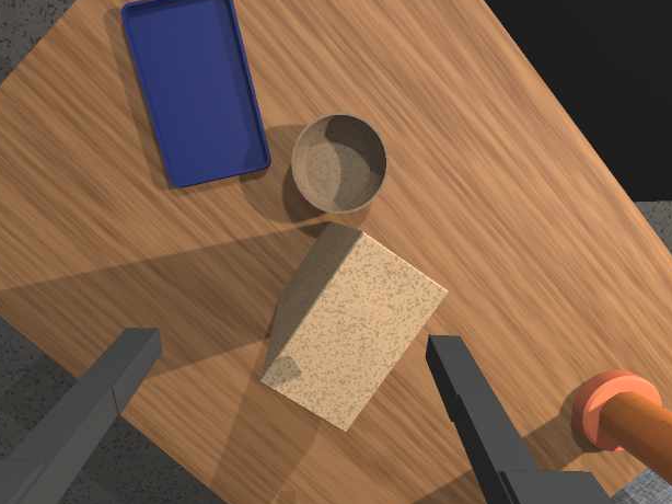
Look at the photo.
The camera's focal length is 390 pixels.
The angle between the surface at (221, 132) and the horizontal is 0 deg.
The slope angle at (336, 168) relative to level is 0 deg.
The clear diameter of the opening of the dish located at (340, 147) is 81 mm.
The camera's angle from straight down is 8 deg.
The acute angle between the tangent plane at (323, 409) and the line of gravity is 90 deg.
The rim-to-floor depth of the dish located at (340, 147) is 28 mm.
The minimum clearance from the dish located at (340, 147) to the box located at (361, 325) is 7 mm.
